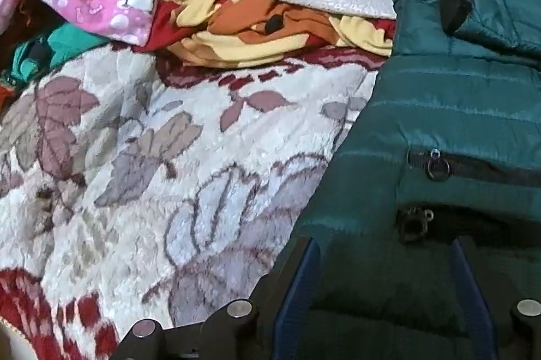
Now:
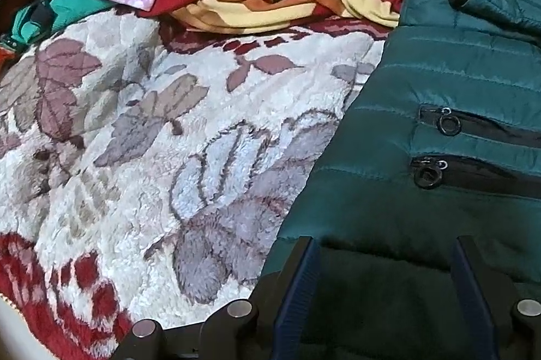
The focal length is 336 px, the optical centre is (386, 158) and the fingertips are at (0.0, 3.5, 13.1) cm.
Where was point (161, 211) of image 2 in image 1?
[156, 256]
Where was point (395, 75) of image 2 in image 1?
[384, 114]
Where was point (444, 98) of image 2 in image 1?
[434, 139]
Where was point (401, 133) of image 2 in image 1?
[387, 181]
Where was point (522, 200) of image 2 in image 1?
[515, 250]
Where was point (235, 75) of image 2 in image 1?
[228, 113]
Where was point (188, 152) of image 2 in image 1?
[181, 196]
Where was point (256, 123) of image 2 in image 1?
[246, 167]
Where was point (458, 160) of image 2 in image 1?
[447, 209]
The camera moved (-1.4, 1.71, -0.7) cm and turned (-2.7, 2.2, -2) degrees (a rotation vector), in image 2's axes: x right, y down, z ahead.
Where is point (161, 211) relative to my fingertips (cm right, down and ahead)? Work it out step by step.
In image 1: (156, 256)
Lens distortion: too large to triangulate
Estimated depth: about 18.5 cm
Right of the camera: about -14.9 cm
Down from the camera: about 3.5 cm
From the fingertips = (right, down, depth) - fingertips = (-14.9, 3.5, 18.5) - (0.0, 3.5, 13.1) = (-14.9, 0.0, 5.4) cm
Between the fingers? no
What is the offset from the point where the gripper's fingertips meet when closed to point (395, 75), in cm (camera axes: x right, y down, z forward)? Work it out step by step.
In image 1: (384, 114)
Lens distortion: small
Corrected for the turn = (384, 114) rotated by (2.7, -2.2, 2) degrees = (373, 97)
Shift in x = 373 - 395 = -22 px
Pixels from centre = 373 - 386 = -13 px
Depth = (focal length * move right - pixels from centre * move ahead) / shift = (336 * (-1.4) - (-13) * (-0.7)) / (-22) = (-470.4 - 9.1) / (-22) = -479.5 / (-22) = 21.8 cm
Right of the camera = (x - centre x) * depth / focal length = (395 - 386) * 21.8 / 336 = 0.6 cm
Down from the camera = (y - centre y) * depth / focal length = (75 - 158) * 21.8 / 336 = -5.4 cm
From the fingertips = (right, down, depth) - fingertips = (0.6, -5.4, 21.8) - (0.0, 3.5, 13.1) = (0.6, -8.9, 8.7) cm
Between the fingers? no
